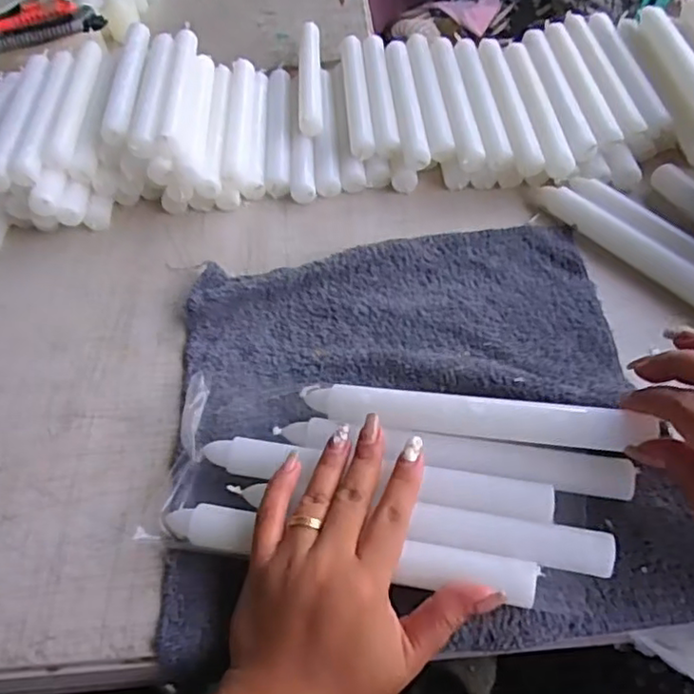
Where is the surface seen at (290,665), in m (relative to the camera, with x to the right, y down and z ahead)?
(-0.026, 0.146, 0.290)

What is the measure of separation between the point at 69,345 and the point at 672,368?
15.99 inches

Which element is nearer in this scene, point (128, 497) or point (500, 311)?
point (128, 497)

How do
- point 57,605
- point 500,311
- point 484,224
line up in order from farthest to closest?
point 484,224 → point 500,311 → point 57,605

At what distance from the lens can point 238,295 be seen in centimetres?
46.6

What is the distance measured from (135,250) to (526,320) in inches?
12.90

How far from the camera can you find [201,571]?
34.5cm

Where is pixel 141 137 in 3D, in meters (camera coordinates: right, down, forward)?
(-0.166, -0.169, 0.511)

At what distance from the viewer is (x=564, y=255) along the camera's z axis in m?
0.48

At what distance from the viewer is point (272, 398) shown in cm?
41.6

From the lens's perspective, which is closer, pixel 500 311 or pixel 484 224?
pixel 500 311

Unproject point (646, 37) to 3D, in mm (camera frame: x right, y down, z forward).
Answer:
(274, -283, 578)

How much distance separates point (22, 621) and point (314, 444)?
186mm

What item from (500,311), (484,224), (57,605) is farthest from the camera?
(484,224)

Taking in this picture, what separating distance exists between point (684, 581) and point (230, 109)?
524mm

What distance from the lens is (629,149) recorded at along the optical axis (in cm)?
52.5

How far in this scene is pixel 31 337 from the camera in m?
0.49

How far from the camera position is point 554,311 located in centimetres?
44.3

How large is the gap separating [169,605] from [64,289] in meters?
0.29

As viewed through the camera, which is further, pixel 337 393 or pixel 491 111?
pixel 491 111

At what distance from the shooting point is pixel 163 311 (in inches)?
19.08

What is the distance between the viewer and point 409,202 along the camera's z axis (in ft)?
1.78

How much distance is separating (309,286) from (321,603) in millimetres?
247
